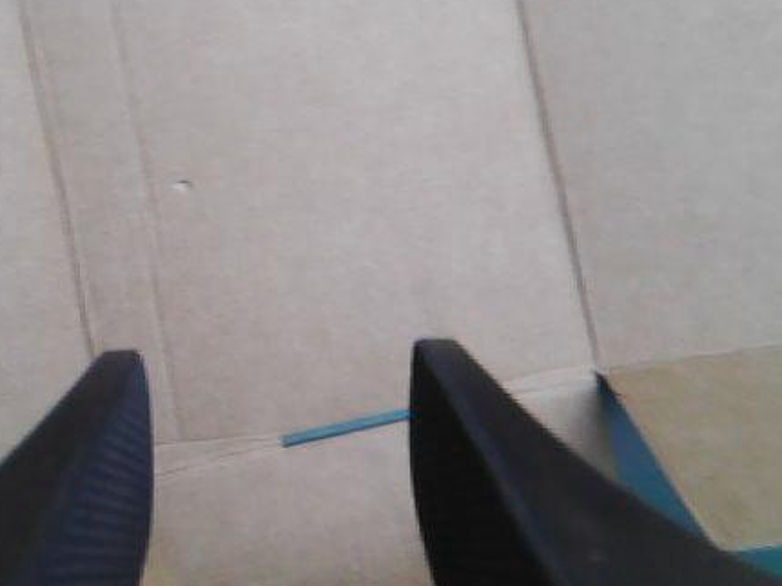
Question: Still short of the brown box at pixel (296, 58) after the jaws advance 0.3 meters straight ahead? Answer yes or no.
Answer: No

